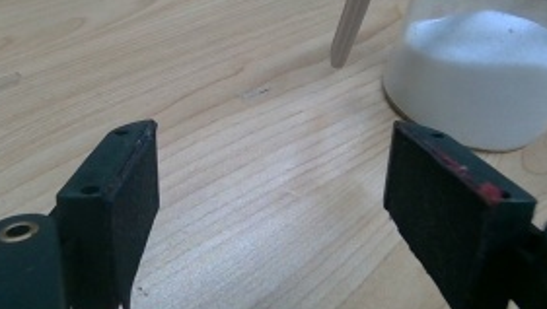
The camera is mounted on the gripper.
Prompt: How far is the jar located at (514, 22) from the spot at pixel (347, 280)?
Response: Estimated: 11.1 cm.

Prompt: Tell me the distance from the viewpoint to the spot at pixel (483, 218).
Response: 7.2 cm or so.

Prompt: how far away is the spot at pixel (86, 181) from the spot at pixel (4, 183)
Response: Estimated: 11.2 cm.

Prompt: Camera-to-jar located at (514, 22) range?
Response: The camera is 16.0 cm from the jar located at (514, 22).

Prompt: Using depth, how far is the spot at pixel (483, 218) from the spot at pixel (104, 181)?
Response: Around 6.3 cm, point to point.

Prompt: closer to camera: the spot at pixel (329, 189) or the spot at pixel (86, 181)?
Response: The spot at pixel (86, 181) is the nearer one.

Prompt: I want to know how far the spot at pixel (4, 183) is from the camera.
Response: I'd estimate 15.5 cm.

